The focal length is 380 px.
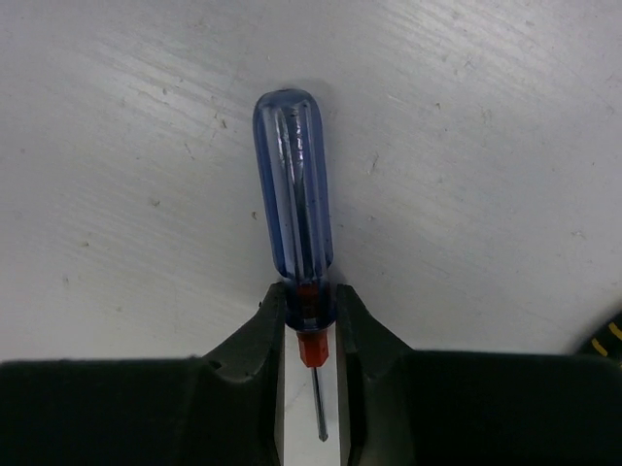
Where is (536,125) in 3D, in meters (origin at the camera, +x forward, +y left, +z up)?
(0.117, -0.068, 0.034)

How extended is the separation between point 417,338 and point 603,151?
9.4cm

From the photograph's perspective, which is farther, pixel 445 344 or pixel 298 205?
pixel 445 344

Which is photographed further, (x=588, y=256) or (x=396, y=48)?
(x=588, y=256)

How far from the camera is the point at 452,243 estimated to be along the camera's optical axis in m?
0.14

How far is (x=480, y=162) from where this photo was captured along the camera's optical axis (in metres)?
0.12

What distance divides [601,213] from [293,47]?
11.6cm

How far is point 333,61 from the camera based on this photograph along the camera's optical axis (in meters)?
0.11

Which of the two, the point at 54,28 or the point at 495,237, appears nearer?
the point at 54,28

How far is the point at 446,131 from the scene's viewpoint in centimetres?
11.9

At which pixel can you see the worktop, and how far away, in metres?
[466, 146], 0.121 metres

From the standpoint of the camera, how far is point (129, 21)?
108mm

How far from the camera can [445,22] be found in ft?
0.34

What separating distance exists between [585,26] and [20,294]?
0.723ft

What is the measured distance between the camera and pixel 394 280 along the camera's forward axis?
14.6 cm

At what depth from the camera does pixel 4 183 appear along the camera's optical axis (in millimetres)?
134

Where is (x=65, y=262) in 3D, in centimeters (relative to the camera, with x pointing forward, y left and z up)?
(14.9, 9.8, -1.1)

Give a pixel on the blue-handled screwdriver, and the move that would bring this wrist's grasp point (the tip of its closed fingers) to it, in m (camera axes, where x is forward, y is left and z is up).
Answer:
(294,184), offset (-0.034, 0.004, 0.039)

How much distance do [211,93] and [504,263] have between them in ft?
0.39
